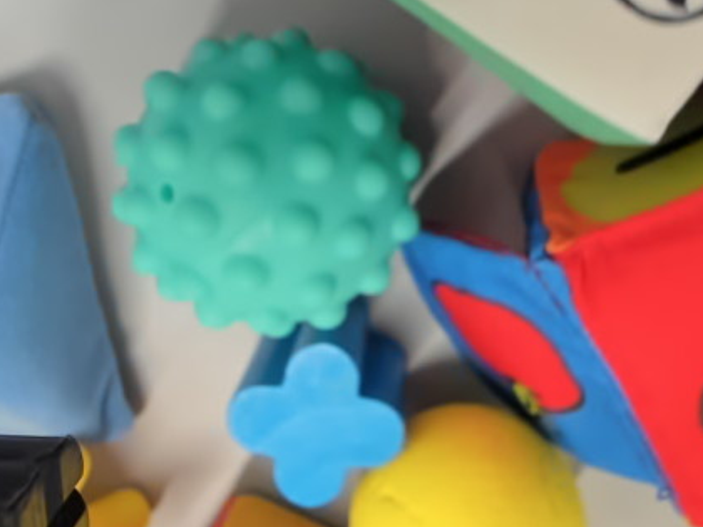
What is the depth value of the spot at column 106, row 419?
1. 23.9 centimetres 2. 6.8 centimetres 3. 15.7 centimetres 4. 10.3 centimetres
1.
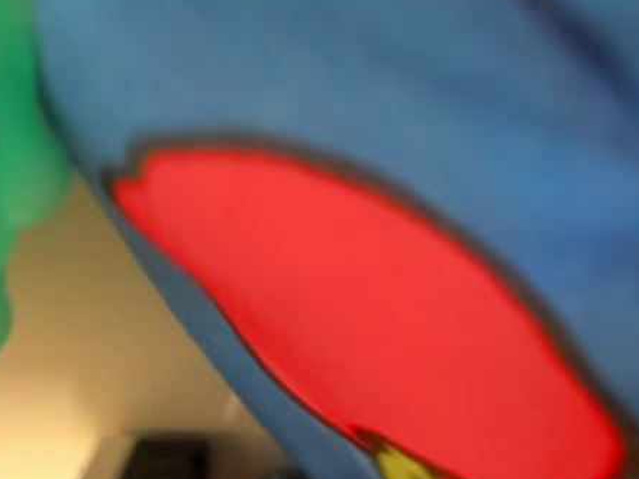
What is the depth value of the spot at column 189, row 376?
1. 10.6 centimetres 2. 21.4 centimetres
1.
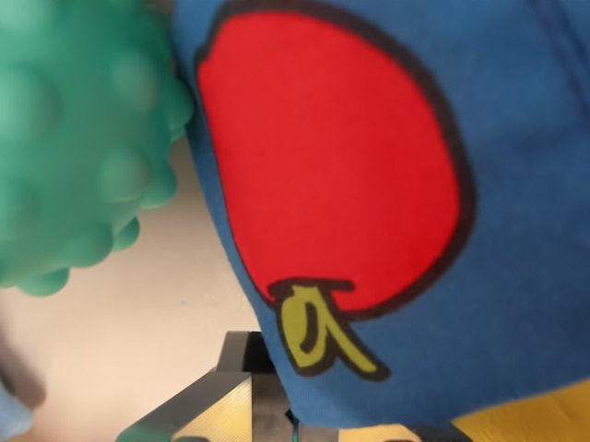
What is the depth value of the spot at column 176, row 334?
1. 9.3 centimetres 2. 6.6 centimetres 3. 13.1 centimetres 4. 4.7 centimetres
3.
